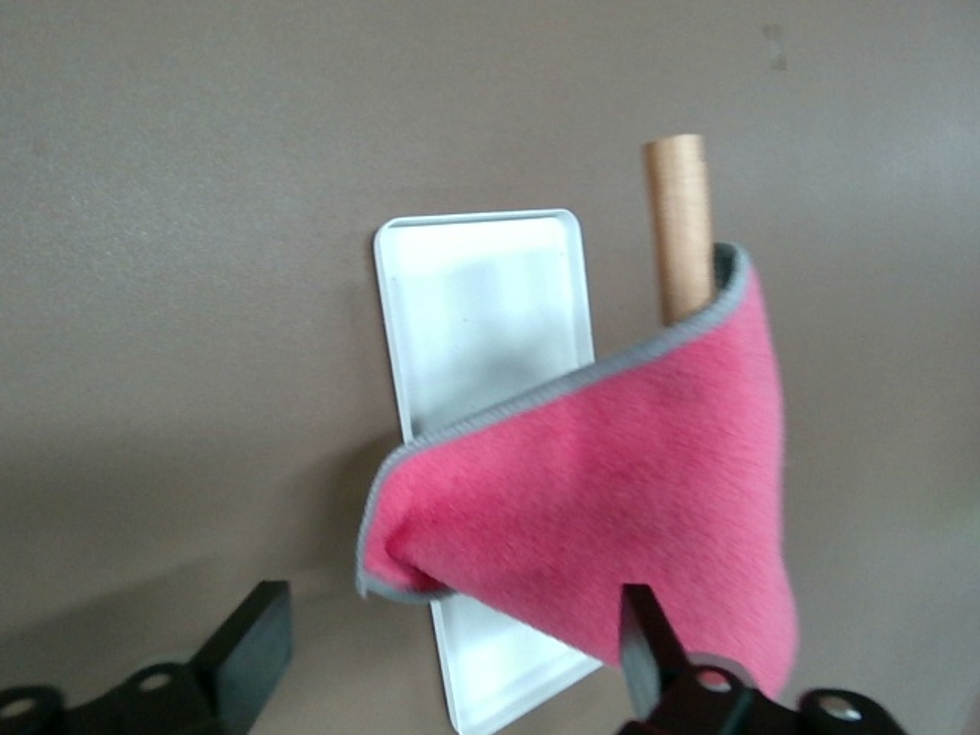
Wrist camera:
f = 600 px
How far do you have to raise or lower the gripper, in its own frame, to point straight at the cloth at 613,492?
A) down 2.8cm
B) up 2.8cm
Answer: B
how far in front of the tool tip is the cloth at 613,492, along the approach
Answer: 0.6cm
Is the cloth at 613,492 to the gripper's left or to its right?
A) left
B) right
Answer: B
